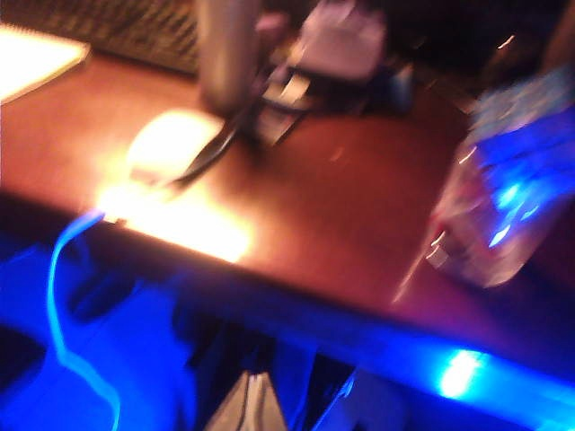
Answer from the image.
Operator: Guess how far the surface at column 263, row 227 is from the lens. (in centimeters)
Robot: 32.9 centimeters or so.
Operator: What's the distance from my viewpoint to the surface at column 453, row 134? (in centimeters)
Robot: 50.3 centimeters, roughly.
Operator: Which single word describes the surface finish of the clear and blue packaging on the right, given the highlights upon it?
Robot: Shiny
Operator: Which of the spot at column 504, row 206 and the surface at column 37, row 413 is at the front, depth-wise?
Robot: Looks like the spot at column 504, row 206.
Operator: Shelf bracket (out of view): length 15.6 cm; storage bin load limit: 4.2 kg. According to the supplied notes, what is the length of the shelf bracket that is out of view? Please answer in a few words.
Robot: 15.6 cm
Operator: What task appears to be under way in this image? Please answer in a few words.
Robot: Unclear; no task is evident
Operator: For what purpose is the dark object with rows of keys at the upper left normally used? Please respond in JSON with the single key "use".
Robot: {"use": "typing"}
